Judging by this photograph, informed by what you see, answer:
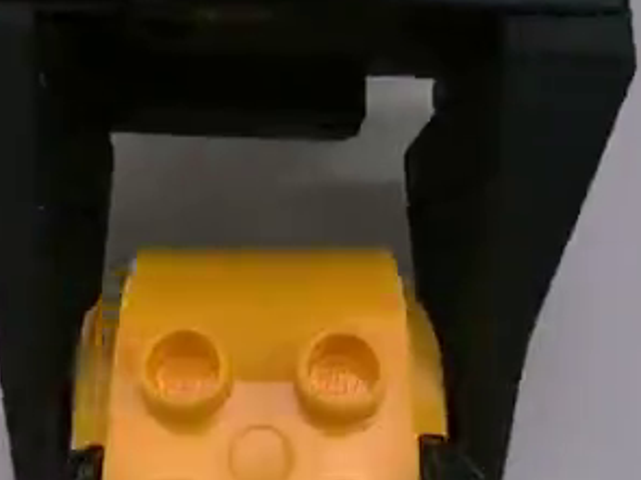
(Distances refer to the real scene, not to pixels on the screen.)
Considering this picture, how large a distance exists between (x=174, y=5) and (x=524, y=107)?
0.050 metres

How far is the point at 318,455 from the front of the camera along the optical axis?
88mm

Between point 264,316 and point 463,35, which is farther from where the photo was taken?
point 463,35

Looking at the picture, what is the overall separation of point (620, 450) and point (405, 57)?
0.082 m

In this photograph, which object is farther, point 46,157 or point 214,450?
point 46,157

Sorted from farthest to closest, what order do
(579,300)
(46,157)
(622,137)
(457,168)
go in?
1. (622,137)
2. (579,300)
3. (457,168)
4. (46,157)

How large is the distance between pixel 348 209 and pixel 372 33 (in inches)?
2.66

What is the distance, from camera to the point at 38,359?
0.392 feet

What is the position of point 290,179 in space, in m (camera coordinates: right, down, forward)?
(-0.007, -0.014, 0.194)

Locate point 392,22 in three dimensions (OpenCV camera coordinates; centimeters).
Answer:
(1.0, -3.1, 12.1)

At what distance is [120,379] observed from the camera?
91mm

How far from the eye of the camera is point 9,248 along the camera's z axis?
116 mm

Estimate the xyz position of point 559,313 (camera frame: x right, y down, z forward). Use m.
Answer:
(0.048, 0.015, 0.177)

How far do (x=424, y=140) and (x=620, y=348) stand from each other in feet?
0.186

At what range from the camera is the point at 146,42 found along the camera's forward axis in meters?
0.140

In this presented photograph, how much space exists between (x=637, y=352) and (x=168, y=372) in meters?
0.113

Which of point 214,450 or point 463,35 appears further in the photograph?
point 463,35

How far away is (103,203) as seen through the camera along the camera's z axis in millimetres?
150

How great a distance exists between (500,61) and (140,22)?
5.3 cm

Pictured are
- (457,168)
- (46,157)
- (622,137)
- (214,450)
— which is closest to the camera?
(214,450)

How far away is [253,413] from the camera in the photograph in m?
0.090

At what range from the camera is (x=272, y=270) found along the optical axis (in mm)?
101

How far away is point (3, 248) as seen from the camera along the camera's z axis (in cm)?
11.5
